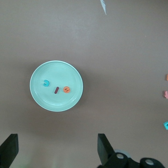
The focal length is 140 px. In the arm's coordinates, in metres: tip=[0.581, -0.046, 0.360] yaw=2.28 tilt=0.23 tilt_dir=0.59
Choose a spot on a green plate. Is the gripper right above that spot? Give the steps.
Green plate: at (56, 105)
Spot straight below the gripper: (66, 72)
Offset right in the picture ≈ -0.042 m
Offset up in the picture ≈ -0.129 m
Picture right, in the arm's axes = (cos(yaw), sin(yaw)) = (cos(2.28), sin(2.28)) = (-0.651, 0.759)
Picture up, in the arm's axes = (-sin(yaw), cos(yaw)) = (-0.759, -0.651)
Move = offset right × picture right + offset up × picture up = -0.042 × (-0.651, 0.759) + (-0.129) × (-0.759, -0.651) = (0.125, 0.052) m
Target = tip + move = (0.581, -0.046) + (0.125, 0.052) = (0.706, 0.006) m
Distance to move = √(0.125² + 0.052²) = 0.135 m
Lined up (within 0.02 m)? 0.135 ≥ 0.02, so no
